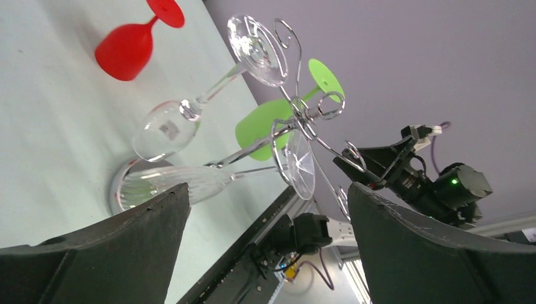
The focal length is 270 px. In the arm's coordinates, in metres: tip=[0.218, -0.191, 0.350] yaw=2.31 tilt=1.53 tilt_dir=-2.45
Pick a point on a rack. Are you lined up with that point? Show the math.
Rack: at (298, 114)
Spot straight below the gripper: (53, 279)
Offset right in the image ≈ 0.091 m
Offset up in the image ≈ 0.146 m
Image right, in the arm's axes = (cos(yaw), sin(yaw)) = (cos(2.31), sin(2.31)) = (-0.674, 0.739)
Image up, in the arm's axes = (-sin(yaw), cos(yaw)) = (-0.739, -0.674)
Move = offset right · image right + offset up · image up = 0.091 · (-0.674, 0.739) + 0.146 · (-0.739, -0.674) = (-0.169, -0.031) m
New position = tip + move = (0.218, -0.191) + (-0.169, -0.031) = (0.049, -0.222) m
Distance to move = √((-0.169)² + (-0.031)²) = 0.172 m
Lined up (within 0.02 m)? 0.172 ≥ 0.02, so no
